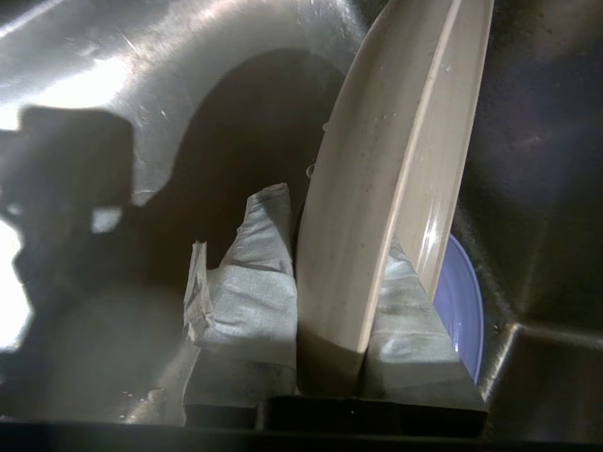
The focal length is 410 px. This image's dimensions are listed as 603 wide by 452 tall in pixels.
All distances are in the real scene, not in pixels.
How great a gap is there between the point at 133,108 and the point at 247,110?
0.210 feet

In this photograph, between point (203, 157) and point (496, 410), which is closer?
point (203, 157)

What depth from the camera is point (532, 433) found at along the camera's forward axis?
1.254 ft

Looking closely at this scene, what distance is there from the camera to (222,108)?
0.727ft

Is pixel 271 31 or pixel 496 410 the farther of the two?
pixel 496 410

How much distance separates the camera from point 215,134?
222 millimetres

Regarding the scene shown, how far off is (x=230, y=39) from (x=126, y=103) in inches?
2.72

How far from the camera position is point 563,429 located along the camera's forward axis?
38.0cm

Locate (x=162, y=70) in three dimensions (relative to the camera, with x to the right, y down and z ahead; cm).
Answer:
(-7.3, -8.1, 20.5)

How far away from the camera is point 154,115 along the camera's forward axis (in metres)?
0.20

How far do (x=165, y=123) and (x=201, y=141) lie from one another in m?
0.02

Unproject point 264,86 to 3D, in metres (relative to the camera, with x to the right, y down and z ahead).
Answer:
(-0.023, -0.084, 0.242)

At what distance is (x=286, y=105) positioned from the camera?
0.26 meters

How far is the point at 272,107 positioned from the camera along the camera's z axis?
0.25 m

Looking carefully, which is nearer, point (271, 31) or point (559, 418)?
point (271, 31)

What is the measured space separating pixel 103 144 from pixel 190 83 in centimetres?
5.5

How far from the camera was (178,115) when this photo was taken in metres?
0.21
